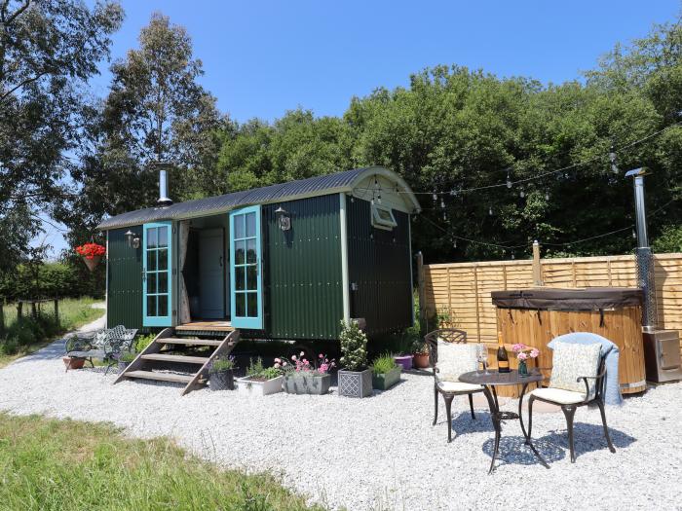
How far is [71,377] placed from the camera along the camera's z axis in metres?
8.05

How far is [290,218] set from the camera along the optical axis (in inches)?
287

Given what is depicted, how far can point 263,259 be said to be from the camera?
745 centimetres

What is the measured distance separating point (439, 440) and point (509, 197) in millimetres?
12022

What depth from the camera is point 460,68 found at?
60.0 feet

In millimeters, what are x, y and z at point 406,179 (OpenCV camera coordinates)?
(2164, -2500, 14656)

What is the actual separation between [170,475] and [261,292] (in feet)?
14.2

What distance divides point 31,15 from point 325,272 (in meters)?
12.6

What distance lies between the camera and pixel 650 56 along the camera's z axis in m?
18.4

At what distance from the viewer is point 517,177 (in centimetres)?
1443

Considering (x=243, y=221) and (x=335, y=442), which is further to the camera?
(x=243, y=221)

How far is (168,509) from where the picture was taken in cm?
269

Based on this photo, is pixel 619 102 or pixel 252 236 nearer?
pixel 252 236

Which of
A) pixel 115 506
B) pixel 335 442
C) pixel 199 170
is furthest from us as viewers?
pixel 199 170

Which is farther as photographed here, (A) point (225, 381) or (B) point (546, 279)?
(B) point (546, 279)

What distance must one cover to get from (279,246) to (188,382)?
8.37 ft

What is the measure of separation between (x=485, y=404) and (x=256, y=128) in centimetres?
2220

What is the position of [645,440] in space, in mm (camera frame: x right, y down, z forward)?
(2779, 1690, 4066)

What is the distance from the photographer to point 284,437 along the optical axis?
454 centimetres

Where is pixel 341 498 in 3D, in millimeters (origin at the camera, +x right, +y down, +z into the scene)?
(3, 1711, 3129)

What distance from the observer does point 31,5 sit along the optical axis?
12.9 m

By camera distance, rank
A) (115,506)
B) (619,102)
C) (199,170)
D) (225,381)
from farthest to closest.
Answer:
(199,170), (619,102), (225,381), (115,506)

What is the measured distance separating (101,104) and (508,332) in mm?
15701
